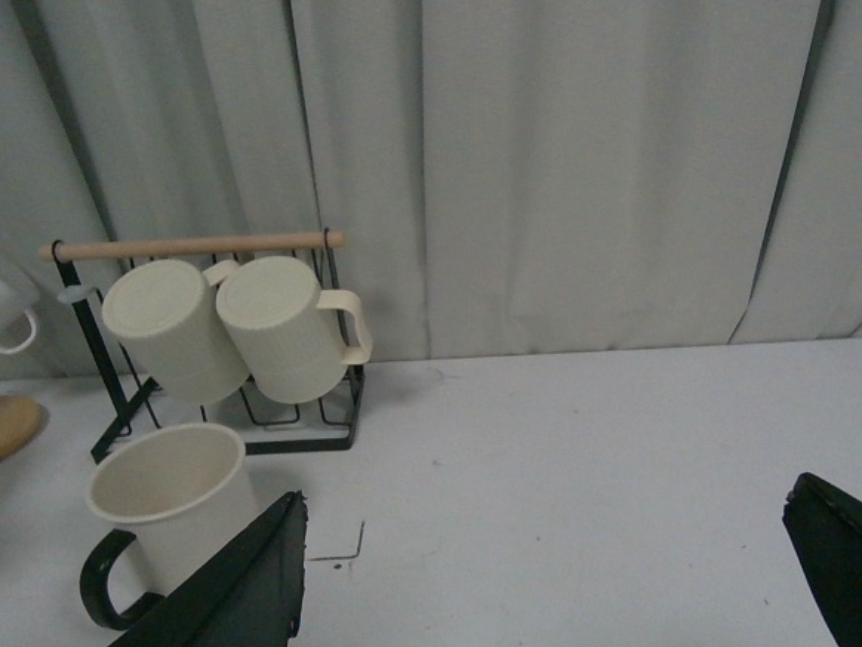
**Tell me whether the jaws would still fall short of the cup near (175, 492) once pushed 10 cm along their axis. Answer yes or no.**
Yes

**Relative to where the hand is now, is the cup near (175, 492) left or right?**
Left, as far as I can tell.

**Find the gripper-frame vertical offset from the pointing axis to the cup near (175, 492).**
It's 22.5 cm down.

